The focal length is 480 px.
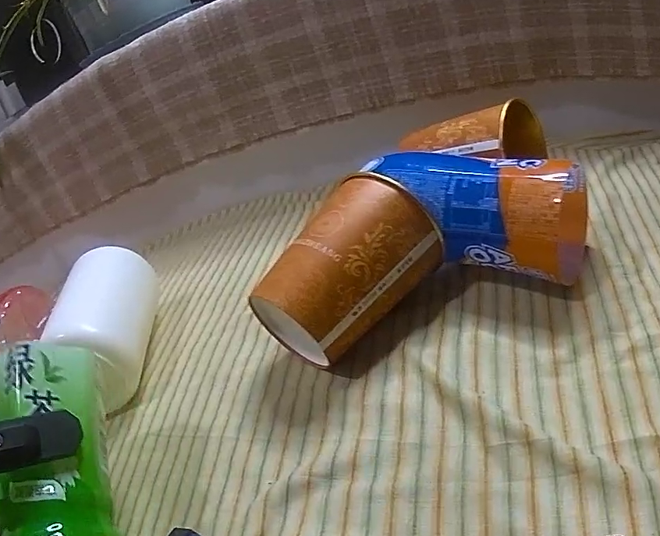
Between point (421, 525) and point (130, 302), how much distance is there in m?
0.229

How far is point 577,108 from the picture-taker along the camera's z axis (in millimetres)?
353

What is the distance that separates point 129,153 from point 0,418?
1.086 feet

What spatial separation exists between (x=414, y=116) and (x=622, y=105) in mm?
178

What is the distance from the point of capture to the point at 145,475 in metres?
0.232

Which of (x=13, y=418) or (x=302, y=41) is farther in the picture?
(x=302, y=41)

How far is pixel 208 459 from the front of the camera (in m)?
0.226

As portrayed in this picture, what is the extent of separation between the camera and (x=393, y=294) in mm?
241

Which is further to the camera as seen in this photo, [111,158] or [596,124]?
[111,158]

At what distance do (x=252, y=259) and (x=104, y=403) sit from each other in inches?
6.13

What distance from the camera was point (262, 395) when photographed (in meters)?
0.249

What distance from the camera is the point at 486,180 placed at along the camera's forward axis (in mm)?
231

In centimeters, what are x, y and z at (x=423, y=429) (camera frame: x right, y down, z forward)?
(4.0, 6.9, 19.7)

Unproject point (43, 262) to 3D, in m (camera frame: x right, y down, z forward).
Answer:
(-0.358, -0.030, 0.529)

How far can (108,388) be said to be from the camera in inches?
10.60

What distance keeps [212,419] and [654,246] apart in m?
0.274

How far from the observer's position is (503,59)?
0.340 m

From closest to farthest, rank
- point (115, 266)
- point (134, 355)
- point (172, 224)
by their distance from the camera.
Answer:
point (134, 355)
point (115, 266)
point (172, 224)

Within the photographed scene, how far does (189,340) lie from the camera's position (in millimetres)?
315

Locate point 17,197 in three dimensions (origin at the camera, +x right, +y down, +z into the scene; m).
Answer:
(-0.354, -0.104, 0.464)

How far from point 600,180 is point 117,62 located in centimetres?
40.3

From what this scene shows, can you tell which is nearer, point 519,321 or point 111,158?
point 519,321

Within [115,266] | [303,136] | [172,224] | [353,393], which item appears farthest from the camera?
[172,224]
